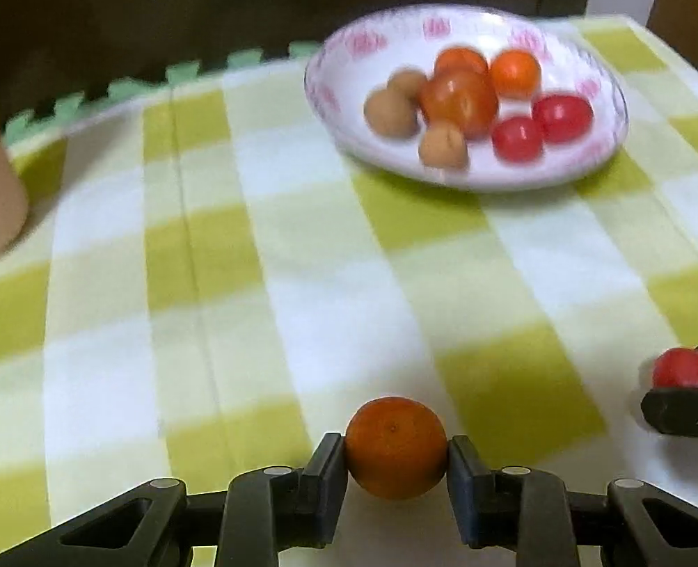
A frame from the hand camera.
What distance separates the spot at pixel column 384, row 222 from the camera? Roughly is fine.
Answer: 25 centimeters
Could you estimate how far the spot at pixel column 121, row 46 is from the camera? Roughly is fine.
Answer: 33 centimeters
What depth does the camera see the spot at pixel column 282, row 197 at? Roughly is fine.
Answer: 27 centimeters
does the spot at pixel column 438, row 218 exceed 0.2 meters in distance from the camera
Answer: Yes
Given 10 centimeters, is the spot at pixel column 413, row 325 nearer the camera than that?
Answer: No
